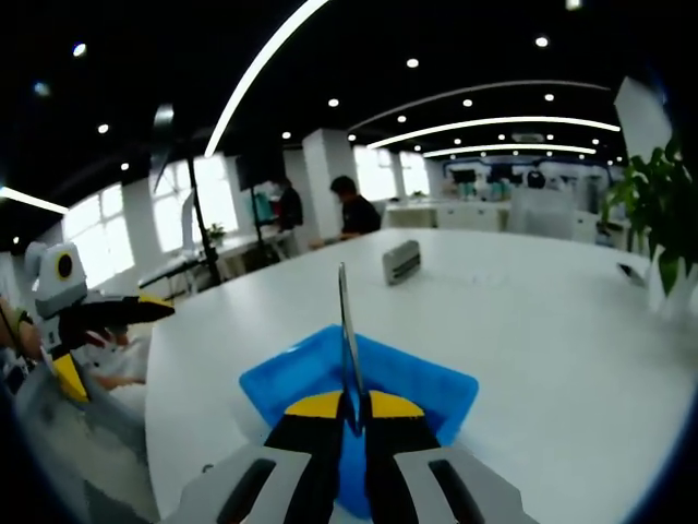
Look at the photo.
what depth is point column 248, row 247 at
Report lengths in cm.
It's 193.6 cm away.
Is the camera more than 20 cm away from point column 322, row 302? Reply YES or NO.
YES.
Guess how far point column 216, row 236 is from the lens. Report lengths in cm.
It's about 253.2 cm away.
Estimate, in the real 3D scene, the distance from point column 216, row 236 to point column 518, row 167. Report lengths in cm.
Around 561.4 cm.
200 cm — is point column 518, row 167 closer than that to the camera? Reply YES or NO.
NO.
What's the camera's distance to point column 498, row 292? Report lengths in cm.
The depth is 36.3 cm.
